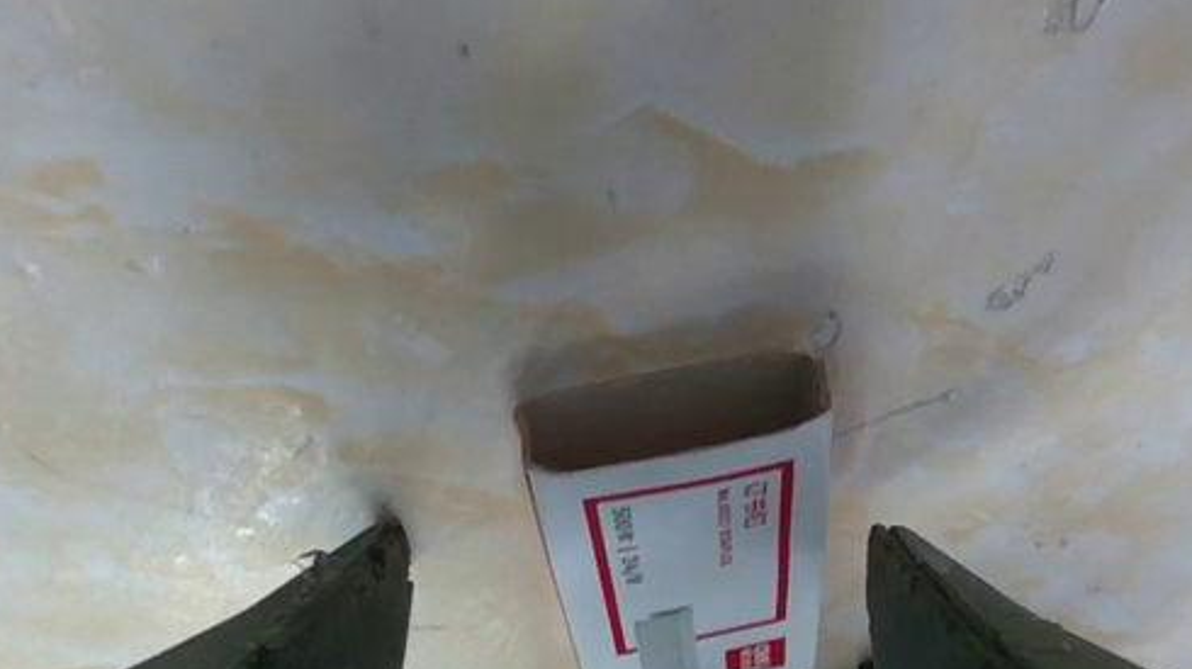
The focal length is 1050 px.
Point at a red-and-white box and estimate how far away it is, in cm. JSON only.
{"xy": [677, 458], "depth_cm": 13.1}
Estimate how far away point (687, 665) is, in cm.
16.6
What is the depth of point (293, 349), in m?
0.122
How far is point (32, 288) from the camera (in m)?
0.109
